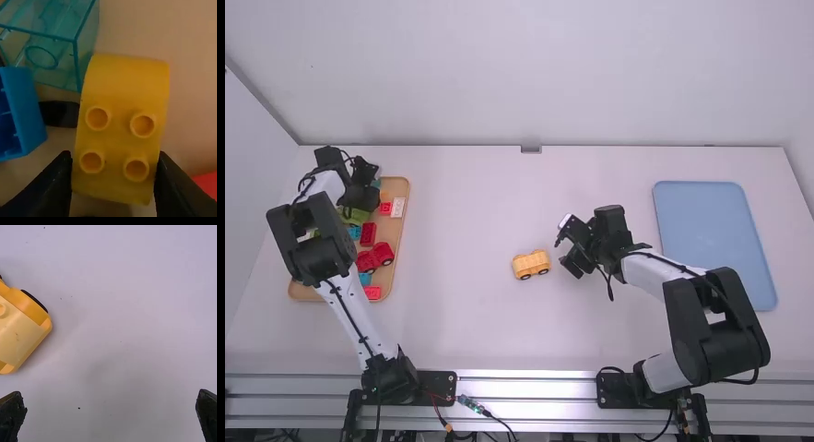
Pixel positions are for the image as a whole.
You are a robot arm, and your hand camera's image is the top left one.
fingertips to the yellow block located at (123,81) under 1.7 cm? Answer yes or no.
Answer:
No
